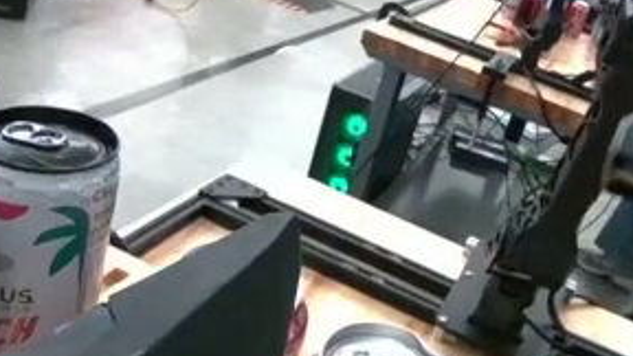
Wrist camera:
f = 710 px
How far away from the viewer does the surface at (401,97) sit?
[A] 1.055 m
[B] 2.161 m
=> [B]
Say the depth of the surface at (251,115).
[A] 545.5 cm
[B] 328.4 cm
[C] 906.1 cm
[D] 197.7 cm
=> [B]
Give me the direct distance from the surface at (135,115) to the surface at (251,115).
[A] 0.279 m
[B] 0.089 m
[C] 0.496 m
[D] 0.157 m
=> [C]
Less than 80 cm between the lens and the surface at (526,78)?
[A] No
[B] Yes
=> [A]
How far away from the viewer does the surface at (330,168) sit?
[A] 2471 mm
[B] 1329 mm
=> [A]
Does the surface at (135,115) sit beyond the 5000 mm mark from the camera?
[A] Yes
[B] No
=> [B]
